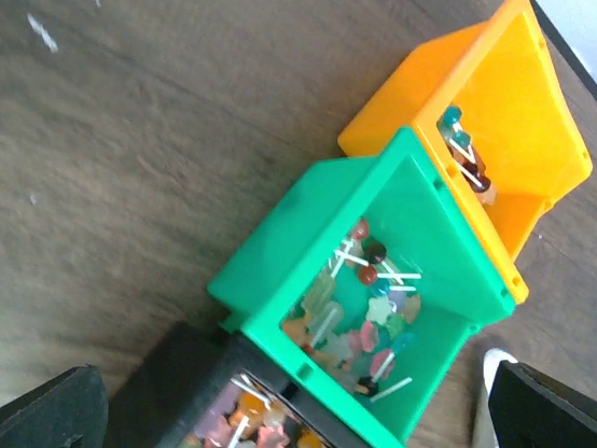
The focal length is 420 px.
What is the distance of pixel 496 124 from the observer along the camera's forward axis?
311mm

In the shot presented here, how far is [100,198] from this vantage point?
0.20m

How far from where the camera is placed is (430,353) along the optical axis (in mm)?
288

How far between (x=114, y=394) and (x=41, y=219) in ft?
0.31

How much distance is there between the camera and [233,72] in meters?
0.23

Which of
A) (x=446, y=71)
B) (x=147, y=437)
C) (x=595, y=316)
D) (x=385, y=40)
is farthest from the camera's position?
(x=595, y=316)

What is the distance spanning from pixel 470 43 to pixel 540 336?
331mm

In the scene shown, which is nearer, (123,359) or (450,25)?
(123,359)

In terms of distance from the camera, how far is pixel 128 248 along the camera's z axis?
20.9 cm

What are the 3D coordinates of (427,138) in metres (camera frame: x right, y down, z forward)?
(0.061, -0.041, 0.201)

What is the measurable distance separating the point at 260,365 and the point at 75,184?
11.9 centimetres

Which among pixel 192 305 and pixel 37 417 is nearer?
pixel 37 417

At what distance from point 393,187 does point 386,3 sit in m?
0.14

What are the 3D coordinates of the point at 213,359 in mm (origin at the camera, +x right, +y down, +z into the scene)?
(-32, 52, 159)

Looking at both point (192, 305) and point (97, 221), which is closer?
point (97, 221)

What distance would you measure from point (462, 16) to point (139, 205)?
283 millimetres

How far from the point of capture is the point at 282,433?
0.26m

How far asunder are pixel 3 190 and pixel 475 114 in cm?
29.9

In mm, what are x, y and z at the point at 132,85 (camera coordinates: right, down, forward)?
(-81, -67, 205)

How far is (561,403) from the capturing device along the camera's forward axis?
0.230 ft

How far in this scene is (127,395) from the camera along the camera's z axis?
7.69 inches

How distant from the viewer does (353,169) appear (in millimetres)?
216

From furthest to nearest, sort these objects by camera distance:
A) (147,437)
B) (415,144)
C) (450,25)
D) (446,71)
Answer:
(450,25), (446,71), (415,144), (147,437)
